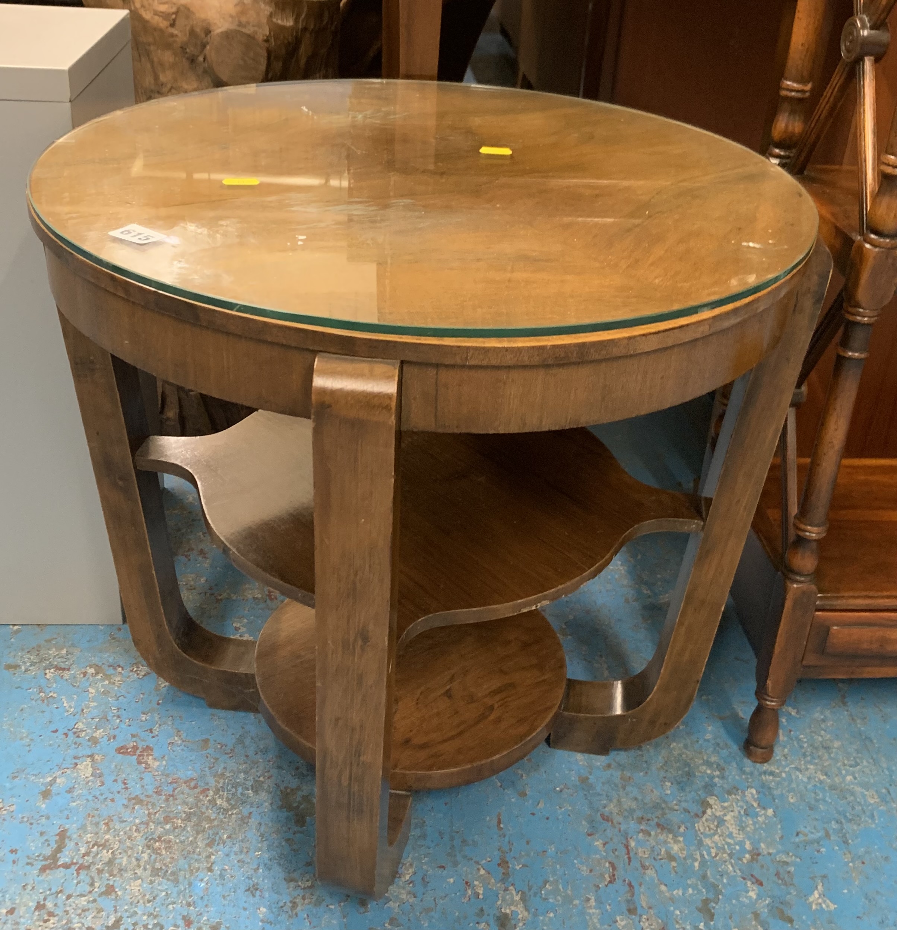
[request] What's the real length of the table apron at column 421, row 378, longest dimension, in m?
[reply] 0.531 metres
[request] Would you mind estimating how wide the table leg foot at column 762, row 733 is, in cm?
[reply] 3.3 centimetres
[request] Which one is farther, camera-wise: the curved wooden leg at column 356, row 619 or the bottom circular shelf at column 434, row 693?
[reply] the bottom circular shelf
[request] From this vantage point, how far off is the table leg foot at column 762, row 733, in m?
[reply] 1.553 metres
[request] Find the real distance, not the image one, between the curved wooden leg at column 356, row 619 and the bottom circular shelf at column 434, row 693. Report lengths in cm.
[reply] 38.0 centimetres
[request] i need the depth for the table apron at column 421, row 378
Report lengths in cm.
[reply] 105.6 centimetres
